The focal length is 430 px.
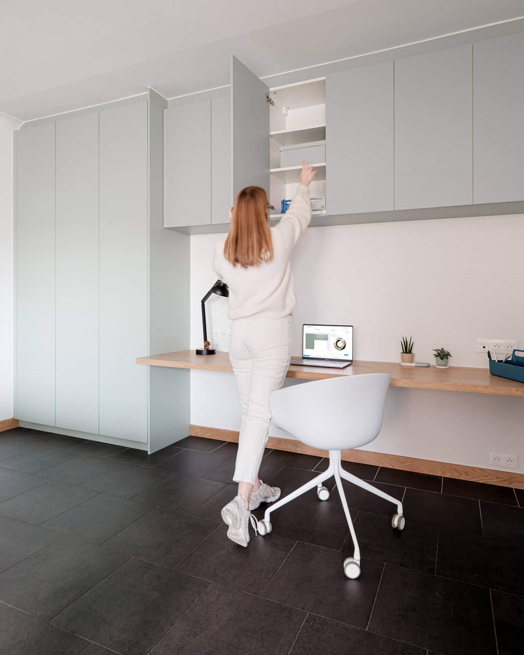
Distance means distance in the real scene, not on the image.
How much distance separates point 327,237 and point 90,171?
1.91 m

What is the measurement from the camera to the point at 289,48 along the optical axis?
2590 mm

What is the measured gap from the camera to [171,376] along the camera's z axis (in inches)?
131

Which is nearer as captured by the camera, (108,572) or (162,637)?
(162,637)

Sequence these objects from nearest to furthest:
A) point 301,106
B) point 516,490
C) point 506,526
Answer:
1. point 506,526
2. point 516,490
3. point 301,106

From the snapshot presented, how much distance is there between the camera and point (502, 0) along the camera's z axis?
7.16 feet

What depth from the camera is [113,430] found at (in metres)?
3.26

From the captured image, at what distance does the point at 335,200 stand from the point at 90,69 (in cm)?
188

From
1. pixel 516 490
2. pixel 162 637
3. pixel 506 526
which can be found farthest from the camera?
pixel 516 490

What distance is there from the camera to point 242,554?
72.7 inches

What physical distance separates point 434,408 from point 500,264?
97 cm

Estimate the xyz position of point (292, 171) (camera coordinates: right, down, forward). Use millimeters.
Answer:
(201, -1031, 2824)

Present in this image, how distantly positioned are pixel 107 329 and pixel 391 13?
2.71 meters

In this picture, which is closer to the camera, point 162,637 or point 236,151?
point 162,637

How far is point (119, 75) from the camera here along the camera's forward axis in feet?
9.71

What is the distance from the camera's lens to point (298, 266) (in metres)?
3.12

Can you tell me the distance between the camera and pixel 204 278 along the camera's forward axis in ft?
11.5

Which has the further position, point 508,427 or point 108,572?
point 508,427

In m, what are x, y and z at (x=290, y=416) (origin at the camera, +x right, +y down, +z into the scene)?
(0.13, 0.40, 1.93)

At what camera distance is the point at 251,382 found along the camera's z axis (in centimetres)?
220

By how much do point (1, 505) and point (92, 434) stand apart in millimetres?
1117

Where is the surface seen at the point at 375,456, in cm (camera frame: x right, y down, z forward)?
(77, 87, 289)

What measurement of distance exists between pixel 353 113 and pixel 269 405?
70.6 inches
